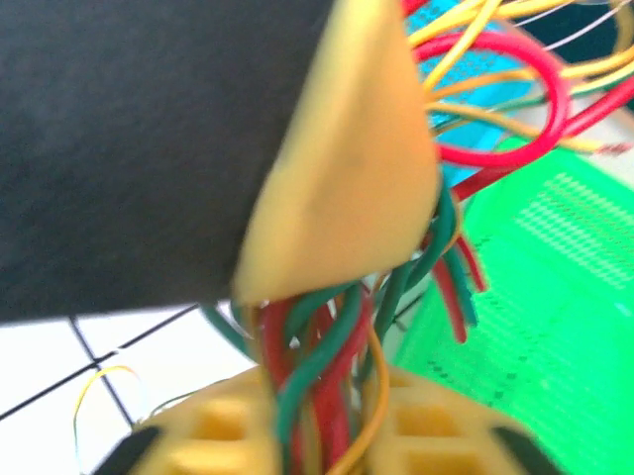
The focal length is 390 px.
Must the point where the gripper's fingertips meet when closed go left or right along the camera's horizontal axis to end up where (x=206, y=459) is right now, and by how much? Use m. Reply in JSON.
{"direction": "left", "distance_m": 0.019}

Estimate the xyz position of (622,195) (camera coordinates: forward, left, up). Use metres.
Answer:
(0.364, -0.288, 0.043)

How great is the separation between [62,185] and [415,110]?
0.113 ft

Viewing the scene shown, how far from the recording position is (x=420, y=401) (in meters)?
0.071

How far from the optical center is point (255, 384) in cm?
7.9

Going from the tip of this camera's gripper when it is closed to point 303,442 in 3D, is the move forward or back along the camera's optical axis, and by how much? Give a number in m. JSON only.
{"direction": "back", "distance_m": 0.030}

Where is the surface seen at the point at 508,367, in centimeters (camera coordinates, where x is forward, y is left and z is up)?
(33.2, -16.4, -10.8)

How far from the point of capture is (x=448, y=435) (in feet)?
0.221

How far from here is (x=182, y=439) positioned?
0.061 m

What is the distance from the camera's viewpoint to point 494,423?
0.208 ft

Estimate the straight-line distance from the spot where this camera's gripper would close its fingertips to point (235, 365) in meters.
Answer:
0.198

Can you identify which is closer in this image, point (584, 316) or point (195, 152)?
point (195, 152)

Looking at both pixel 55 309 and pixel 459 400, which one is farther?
pixel 459 400

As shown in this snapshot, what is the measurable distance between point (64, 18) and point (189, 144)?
0.42 inches

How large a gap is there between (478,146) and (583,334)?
21.7 cm

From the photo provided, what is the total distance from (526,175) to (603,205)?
80mm

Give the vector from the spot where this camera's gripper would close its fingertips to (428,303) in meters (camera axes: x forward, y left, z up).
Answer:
(0.136, -0.063, -0.002)

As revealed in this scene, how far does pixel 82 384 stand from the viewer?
24.2cm

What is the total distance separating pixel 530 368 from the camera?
33.8 cm

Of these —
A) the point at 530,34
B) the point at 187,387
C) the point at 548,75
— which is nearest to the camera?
the point at 548,75

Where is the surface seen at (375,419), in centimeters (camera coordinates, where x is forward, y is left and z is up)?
(6.5, -1.0, -2.9)

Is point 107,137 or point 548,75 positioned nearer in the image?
point 107,137

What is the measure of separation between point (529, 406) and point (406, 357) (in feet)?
0.602

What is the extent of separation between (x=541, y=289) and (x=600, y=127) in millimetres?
214

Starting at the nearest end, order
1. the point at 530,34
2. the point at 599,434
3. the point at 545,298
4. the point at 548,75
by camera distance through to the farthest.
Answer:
the point at 548,75
the point at 599,434
the point at 545,298
the point at 530,34

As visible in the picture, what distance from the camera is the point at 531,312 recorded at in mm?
374

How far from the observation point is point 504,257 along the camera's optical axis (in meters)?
0.403
